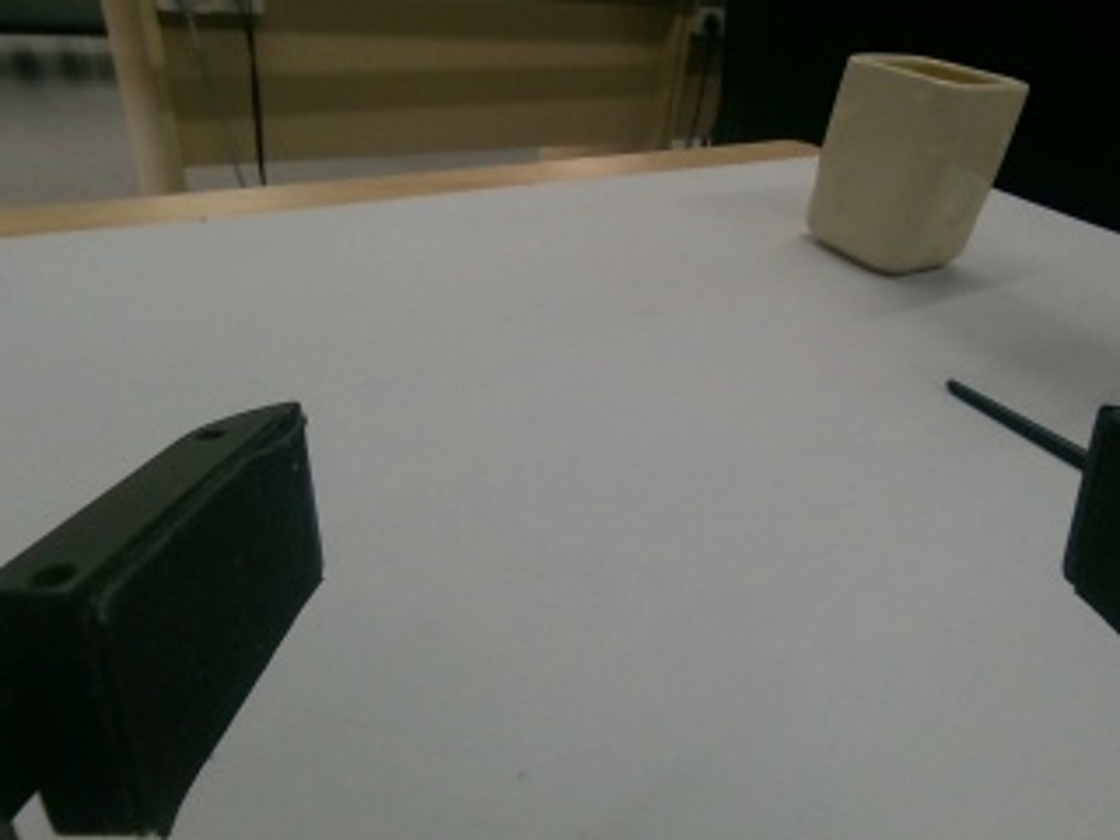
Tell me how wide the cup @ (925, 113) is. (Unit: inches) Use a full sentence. The width across the cup @ (925, 113) works out to 3.9 in.
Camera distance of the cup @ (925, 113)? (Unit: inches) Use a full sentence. Measured from the camera, the cup @ (925, 113) is 15.7 in away.
